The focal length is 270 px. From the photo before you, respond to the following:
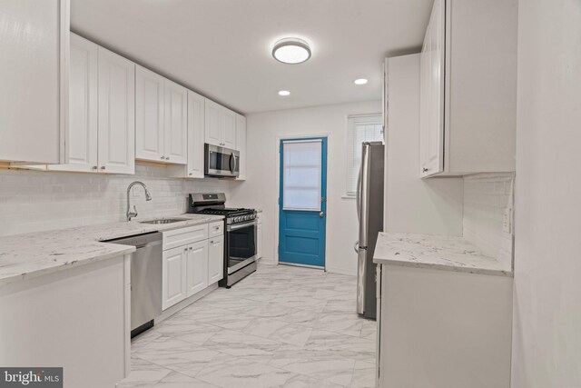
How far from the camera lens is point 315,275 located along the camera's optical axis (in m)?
4.08

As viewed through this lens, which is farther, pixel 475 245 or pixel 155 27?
pixel 155 27

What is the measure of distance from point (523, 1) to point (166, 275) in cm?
306

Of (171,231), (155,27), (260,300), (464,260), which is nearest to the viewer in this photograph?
(464,260)

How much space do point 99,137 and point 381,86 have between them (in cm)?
308

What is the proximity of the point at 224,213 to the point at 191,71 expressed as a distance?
1.75 meters

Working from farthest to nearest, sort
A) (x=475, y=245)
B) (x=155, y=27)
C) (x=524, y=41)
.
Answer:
1. (x=155, y=27)
2. (x=475, y=245)
3. (x=524, y=41)

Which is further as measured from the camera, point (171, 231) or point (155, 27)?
point (171, 231)

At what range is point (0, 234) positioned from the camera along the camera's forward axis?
1.92 m

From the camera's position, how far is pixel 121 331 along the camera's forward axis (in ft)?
5.43

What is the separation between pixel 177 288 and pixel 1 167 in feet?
5.43

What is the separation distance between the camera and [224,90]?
358 centimetres

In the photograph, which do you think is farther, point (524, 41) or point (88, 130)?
point (88, 130)

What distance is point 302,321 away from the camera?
267cm

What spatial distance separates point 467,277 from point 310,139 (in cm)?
333

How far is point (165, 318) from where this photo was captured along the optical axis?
8.75 feet

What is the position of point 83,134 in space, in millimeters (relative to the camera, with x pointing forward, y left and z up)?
(2186, 1651, 477)

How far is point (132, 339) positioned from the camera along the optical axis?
2.29 metres

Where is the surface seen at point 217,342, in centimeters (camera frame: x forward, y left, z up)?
(228, 61, -123)

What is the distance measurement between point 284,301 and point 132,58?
2.98 meters

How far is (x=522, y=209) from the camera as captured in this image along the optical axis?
1.18m

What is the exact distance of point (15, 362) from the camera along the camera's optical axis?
1185 mm

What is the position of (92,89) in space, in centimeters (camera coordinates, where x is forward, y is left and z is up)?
(224, 162, 85)
